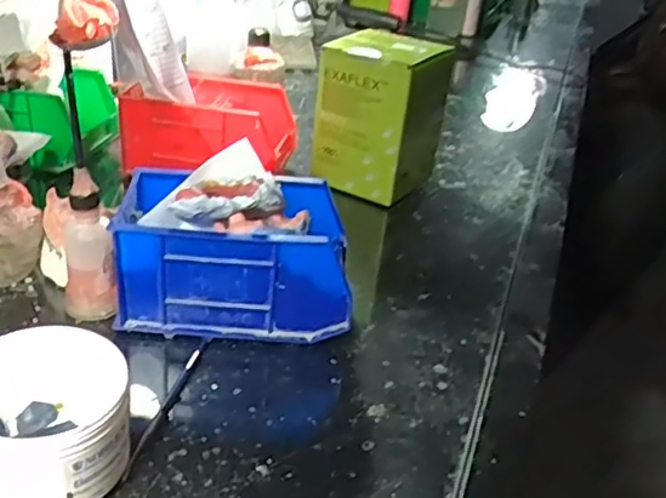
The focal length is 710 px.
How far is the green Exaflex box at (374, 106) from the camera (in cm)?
72.1
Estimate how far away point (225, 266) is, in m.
0.49
